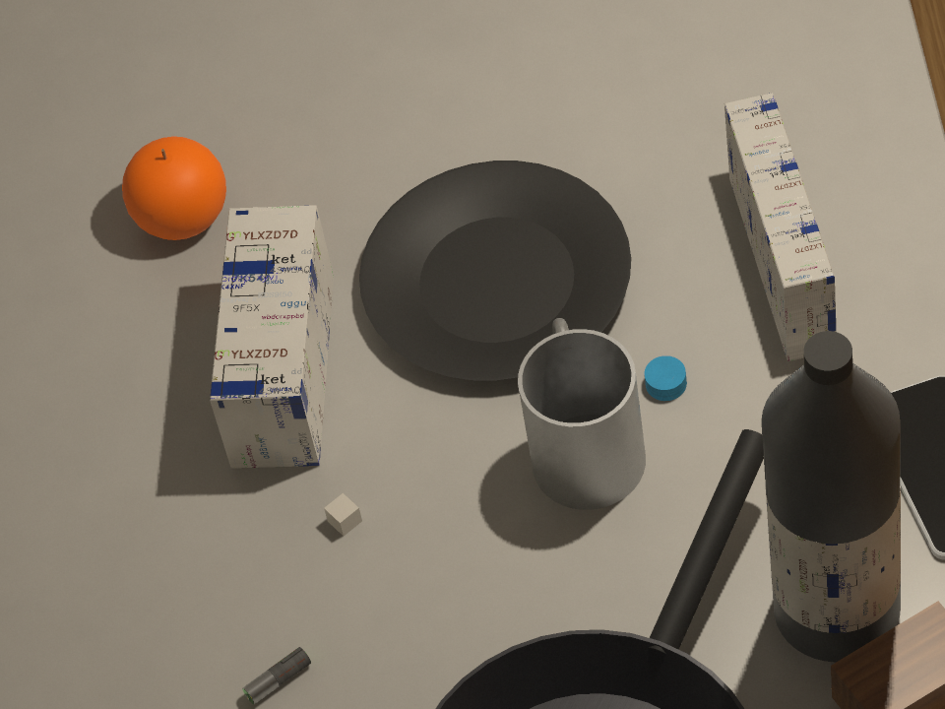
Question: What's the straight distance from the box at pixel (273, 337) over to the plate at pixel (492, 267)? In m, please. Format: JSON
Answer: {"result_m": 0.21}

Question: Now determine: the plate at pixel (492, 267) or the bottle at pixel (833, 502), which is farther from the camera? Format: JSON
Answer: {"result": "plate"}

Question: Straight-line distance, the bottle at pixel (833, 502) to the mug at pixel (577, 394)? In m, please. Format: JSON
Answer: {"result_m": 0.33}

Question: What's the depth to the box at pixel (273, 337)? In m, please. Format: JSON
Answer: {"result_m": 2.32}

Question: Where along the depth axis is pixel (137, 446), counting from the camera? In m, please. Format: JSON
Answer: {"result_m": 2.39}

